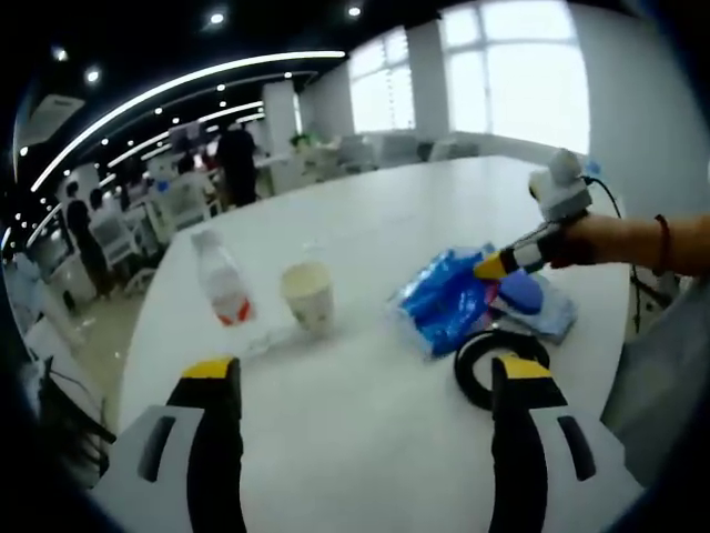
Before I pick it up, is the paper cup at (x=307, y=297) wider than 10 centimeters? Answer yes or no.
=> No.
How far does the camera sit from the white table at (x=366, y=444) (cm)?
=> Around 16.9 centimeters.
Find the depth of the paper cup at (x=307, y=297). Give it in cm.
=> Around 25.0 centimeters.
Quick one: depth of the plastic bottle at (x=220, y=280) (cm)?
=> Around 20.9 centimeters.
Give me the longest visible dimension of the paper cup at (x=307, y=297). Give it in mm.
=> Around 86 millimeters.
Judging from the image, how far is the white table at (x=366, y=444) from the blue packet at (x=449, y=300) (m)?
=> Around 0.190 meters.
